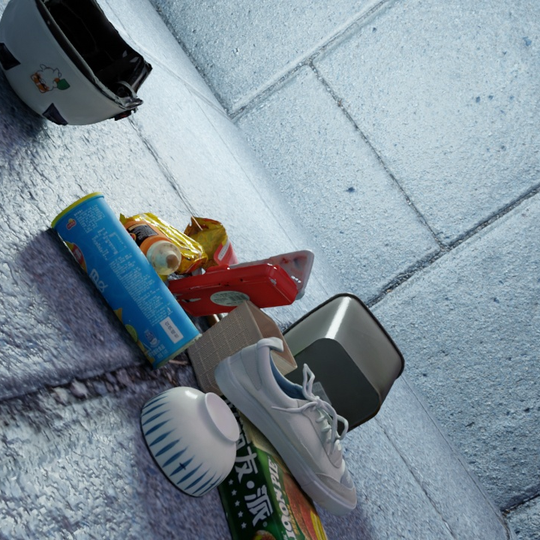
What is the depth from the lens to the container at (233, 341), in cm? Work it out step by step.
Opposite edges: (194, 371), (280, 331)
Real span across the line of sight ≈ 12.8 cm
Apparent span = √((280 − 194)² + (371 − 331)²) = 95 px
Focal length ≈ 690 px
Depth = focal length × real span ÷ apparent span = 690 × 12.8 ÷ 95 = 93.0 cm
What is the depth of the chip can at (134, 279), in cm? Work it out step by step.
Opposite edges: (72, 204), (180, 353)
Real span across the line of sight ≈ 21.7 cm
Apparent span = √((180 − 72)² + (353 − 204)²) = 184 px
Depth = focal length × real span ÷ apparent span = 690 × 21.7 ÷ 184 = 81.4 cm
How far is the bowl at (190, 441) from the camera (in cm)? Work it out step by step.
Opposite edges: (191, 387), (192, 496)
Real span across the line of sight ≈ 11.5 cm
Apparent span = √((192 − 191)² + (496 − 387)²) = 109 px
Depth = focal length × real span ÷ apparent span = 690 × 11.5 ÷ 109 = 72.8 cm
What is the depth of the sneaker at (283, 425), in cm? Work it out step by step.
Opposite edges: (228, 356), (354, 508)
Real span across the line of sight ≈ 23.1 cm
Apparent span = √((354 − 228)² + (508 − 356)²) = 197 px
Depth = focal length × real span ÷ apparent span = 690 × 23.1 ÷ 197 = 80.9 cm
